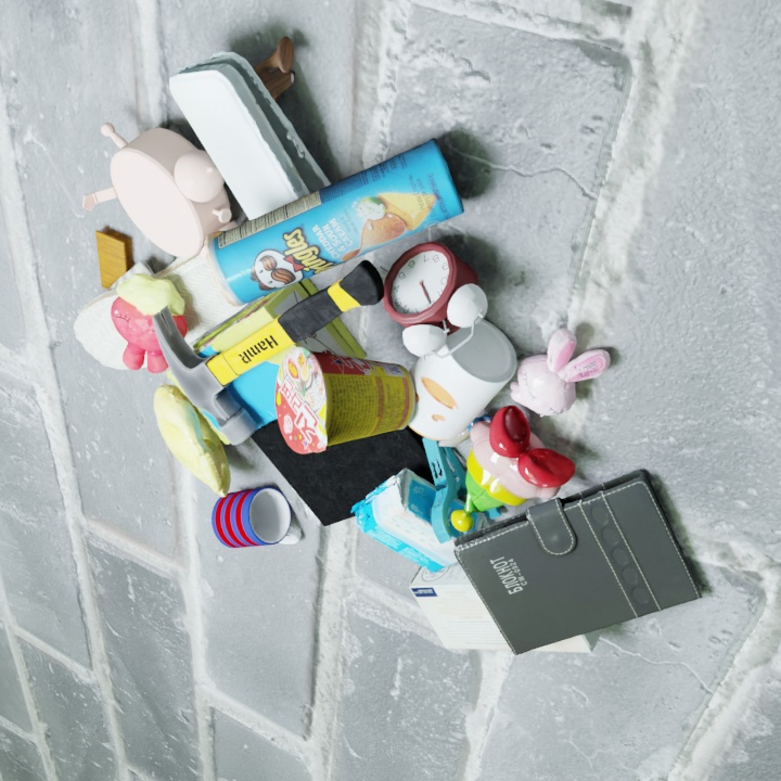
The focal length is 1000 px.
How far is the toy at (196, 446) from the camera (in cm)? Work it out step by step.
Opposite edges: (155, 393), (229, 488)
Physical size across the view ≈ 15.2 cm
Size in pixels = √((229 − 155)² + (488 − 393)²) = 120 px
Depth = focal length × physical size / size in pixels = 1000 × 15.2 / 120 = 126.7 cm
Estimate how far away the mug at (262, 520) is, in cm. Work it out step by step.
Opposite edges: (211, 519), (296, 519)
Physical size across the view ≈ 11.4 cm
Size in pixels = 296 − 211 = 85 px
Depth = focal length × physical size / size in pixels = 1000 × 11.4 / 85 = 134.1 cm
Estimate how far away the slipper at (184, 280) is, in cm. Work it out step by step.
Opposite edges: (85, 351), (219, 269)
Physical size across the view ≈ 18.5 cm
Size in pixels = √((219 − 85)² + (351 − 269)²) = 157 px
Depth = focal length × physical size / size in pixels = 1000 × 18.5 / 157 = 117.8 cm
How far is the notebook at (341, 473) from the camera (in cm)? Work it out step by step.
Opposite edges: (251, 438), (423, 448)
Physical size across the view ≈ 20.4 cm
Size in pixels = √((423 − 251)² + (448 − 438)²) = 172 px
Depth = focal length × physical size / size in pixels = 1000 × 20.4 / 172 = 118.6 cm
